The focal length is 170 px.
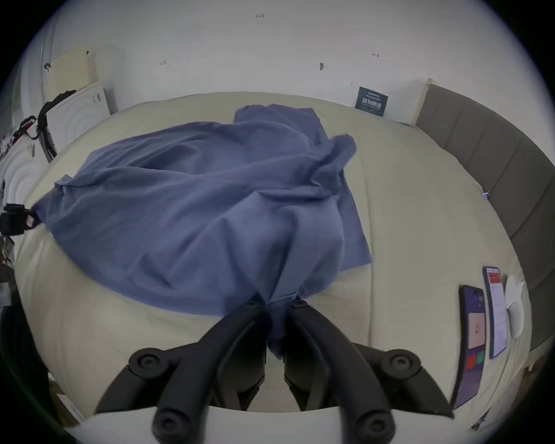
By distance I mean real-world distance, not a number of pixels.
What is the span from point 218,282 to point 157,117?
0.601m

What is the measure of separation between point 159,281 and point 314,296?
0.126 metres

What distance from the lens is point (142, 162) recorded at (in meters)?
0.199

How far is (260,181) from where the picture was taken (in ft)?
0.530

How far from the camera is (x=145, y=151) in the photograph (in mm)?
225

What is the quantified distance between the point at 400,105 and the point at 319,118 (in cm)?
76.4

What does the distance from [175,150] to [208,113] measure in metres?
0.262

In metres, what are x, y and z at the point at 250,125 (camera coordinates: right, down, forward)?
(-0.040, -0.143, 0.224)

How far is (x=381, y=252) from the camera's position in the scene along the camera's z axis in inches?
6.05

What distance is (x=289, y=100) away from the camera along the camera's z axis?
56.8cm

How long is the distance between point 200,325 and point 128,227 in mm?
130

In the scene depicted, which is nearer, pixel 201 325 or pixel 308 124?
pixel 201 325

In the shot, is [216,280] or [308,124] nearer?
[216,280]

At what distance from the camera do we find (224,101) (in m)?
0.518

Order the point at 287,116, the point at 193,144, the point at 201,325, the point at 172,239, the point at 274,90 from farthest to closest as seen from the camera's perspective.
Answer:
the point at 274,90 → the point at 287,116 → the point at 193,144 → the point at 172,239 → the point at 201,325

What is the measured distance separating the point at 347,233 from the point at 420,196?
0.184m

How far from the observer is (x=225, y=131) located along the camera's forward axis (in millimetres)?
236

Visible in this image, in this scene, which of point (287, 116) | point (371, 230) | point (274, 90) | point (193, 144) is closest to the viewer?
point (371, 230)

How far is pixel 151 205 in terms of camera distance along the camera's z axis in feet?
0.494

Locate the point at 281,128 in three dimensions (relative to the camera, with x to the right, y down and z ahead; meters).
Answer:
(0.006, -0.129, 0.212)

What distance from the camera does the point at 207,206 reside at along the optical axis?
14.8cm

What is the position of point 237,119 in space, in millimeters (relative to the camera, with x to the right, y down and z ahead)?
(-65, -169, 244)

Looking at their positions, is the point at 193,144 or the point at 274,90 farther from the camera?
the point at 274,90
